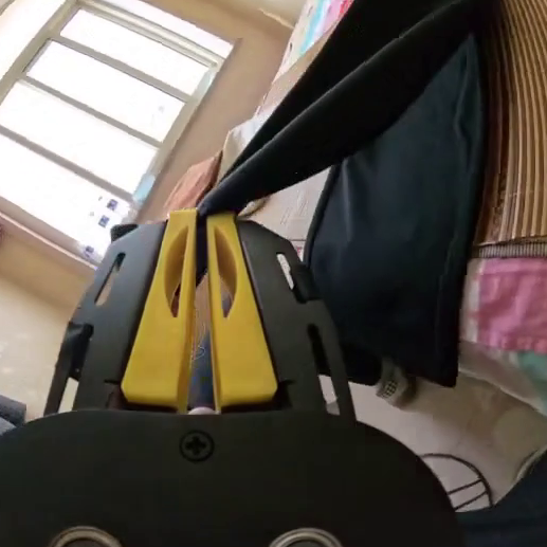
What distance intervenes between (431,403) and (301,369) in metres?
0.902

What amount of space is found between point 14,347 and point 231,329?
1.317 meters

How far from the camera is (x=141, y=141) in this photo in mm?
1590

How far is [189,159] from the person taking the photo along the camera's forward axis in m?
1.604

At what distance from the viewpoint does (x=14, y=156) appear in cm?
129.8

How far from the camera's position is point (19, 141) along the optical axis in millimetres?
1291

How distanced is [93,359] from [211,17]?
2301mm

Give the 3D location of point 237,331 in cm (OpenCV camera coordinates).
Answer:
(-0.9, 1.5, 7.5)

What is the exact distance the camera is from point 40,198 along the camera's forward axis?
4.590 feet

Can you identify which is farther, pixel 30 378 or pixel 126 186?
pixel 126 186

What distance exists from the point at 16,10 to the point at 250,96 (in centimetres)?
214.5

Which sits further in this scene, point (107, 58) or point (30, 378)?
point (107, 58)

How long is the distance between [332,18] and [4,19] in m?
2.548

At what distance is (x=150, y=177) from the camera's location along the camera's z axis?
5.162ft

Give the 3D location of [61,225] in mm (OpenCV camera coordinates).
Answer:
(-1273, -252, 1464)

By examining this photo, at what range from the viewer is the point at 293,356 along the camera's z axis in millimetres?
73

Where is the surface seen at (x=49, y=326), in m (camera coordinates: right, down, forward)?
(-1.104, 0.322, 1.211)

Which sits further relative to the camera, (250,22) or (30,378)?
(250,22)

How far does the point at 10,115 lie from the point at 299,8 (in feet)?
6.935

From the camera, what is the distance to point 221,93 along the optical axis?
63.53 inches

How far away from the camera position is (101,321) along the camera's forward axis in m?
0.068
